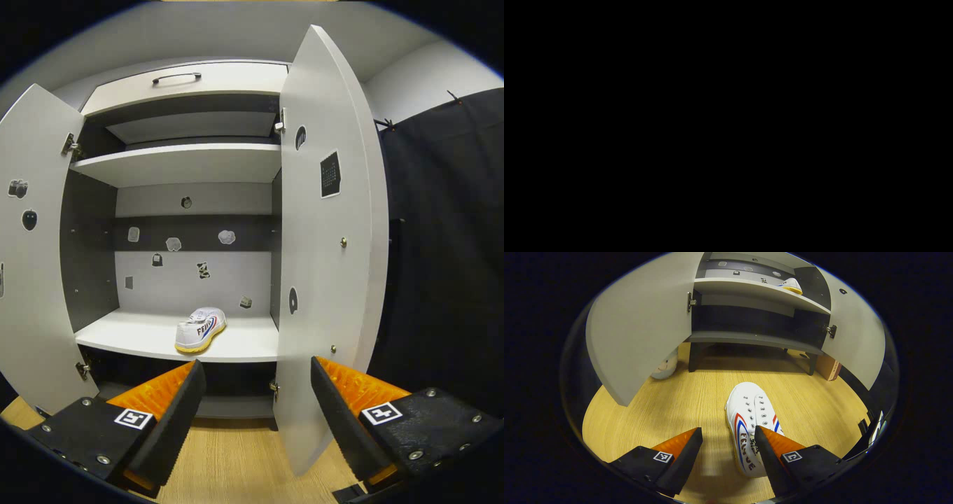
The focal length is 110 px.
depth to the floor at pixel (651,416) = 201 millimetres
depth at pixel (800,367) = 444 millimetres
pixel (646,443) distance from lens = 143 millimetres
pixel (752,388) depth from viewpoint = 248 millimetres
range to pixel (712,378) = 333 millimetres
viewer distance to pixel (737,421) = 177 millimetres
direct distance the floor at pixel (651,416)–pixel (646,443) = 78 millimetres
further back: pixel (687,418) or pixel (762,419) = pixel (687,418)
